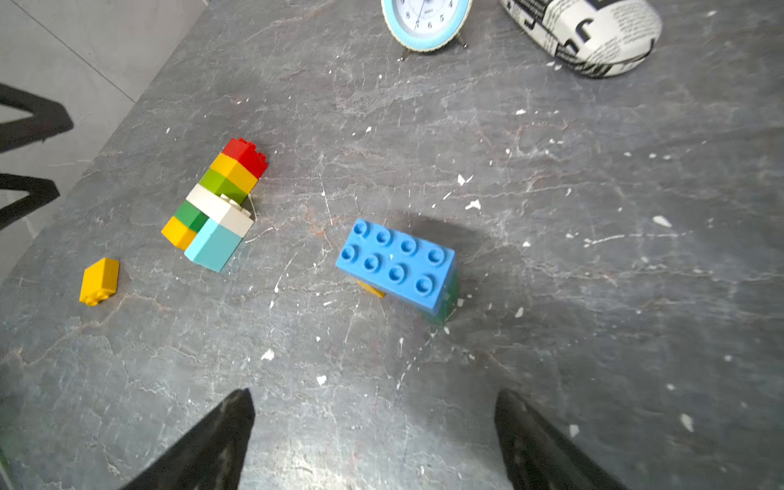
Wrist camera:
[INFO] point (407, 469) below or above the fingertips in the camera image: below
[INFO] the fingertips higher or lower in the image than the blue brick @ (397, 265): lower
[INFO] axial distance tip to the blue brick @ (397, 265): 6.7 centimeters
